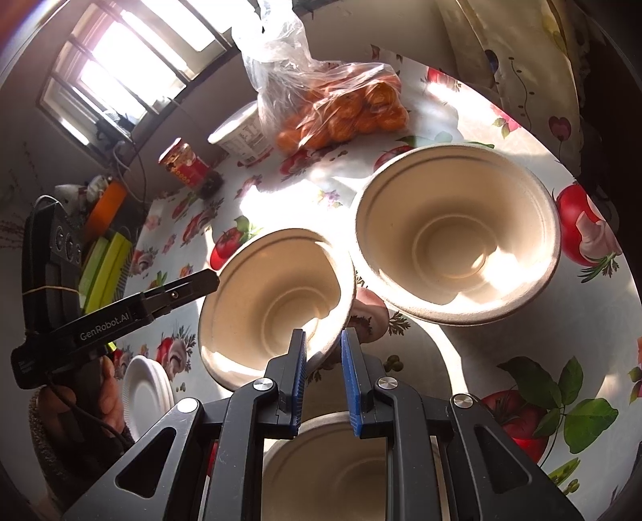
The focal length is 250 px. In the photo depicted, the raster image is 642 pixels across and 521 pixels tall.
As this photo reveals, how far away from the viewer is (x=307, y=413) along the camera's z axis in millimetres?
163

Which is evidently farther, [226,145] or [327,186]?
[226,145]

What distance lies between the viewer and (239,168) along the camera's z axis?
44.9 centimetres

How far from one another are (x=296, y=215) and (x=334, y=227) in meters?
0.06

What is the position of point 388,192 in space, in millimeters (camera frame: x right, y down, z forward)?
(48, -56, 164)

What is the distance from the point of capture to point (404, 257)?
167mm

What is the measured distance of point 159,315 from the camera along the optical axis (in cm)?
13.1

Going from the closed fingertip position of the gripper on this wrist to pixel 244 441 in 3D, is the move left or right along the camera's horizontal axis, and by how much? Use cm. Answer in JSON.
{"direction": "left", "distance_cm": 2.1}

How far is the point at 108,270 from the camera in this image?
0.52 m

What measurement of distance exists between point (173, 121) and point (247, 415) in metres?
0.73

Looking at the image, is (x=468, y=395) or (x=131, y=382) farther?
(x=131, y=382)

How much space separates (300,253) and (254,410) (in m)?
0.14

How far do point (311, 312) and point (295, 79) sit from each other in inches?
12.08

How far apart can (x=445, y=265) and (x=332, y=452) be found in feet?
0.47

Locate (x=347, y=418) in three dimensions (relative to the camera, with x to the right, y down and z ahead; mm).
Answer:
(14, 74, 110)

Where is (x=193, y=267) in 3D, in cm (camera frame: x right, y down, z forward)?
(-19.8, -0.8, 35.0)

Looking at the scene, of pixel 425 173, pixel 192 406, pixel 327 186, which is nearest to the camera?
pixel 192 406

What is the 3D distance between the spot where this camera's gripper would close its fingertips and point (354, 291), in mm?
32

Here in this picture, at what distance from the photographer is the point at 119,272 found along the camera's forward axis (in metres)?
0.55

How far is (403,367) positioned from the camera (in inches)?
5.77

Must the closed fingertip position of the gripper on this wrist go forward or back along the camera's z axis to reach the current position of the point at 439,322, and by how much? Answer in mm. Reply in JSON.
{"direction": "back", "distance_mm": 29}

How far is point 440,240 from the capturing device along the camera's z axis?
16.7 cm

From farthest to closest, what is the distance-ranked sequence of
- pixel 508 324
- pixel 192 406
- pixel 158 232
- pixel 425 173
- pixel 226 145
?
pixel 158 232, pixel 226 145, pixel 425 173, pixel 508 324, pixel 192 406

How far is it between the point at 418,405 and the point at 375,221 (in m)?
0.12

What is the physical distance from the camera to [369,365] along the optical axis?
0.09m

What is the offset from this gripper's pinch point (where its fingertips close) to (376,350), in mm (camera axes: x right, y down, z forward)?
(37, 17, 32)
